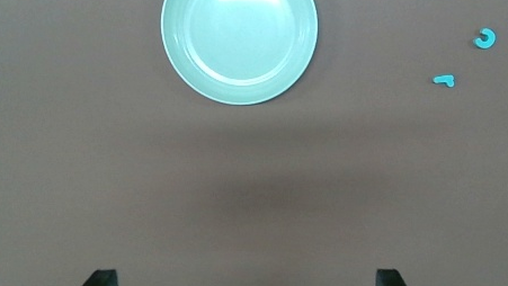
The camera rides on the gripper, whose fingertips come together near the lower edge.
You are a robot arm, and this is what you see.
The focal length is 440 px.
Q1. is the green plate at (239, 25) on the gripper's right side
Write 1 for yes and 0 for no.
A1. 0

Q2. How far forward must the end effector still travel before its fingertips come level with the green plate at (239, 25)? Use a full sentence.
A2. Along where the gripper points, the separation between its tips and the green plate at (239, 25) is 16.3 inches.

